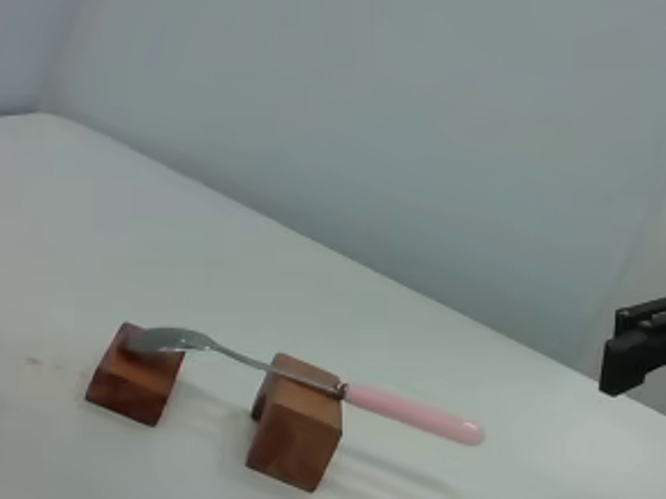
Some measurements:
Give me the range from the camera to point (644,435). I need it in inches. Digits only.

31.8

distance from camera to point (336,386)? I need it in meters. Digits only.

0.573

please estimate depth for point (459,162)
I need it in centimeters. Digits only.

91.8

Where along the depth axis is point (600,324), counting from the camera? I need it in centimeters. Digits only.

92.3

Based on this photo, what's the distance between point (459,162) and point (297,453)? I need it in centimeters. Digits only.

41.8

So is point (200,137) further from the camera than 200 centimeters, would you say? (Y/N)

N.

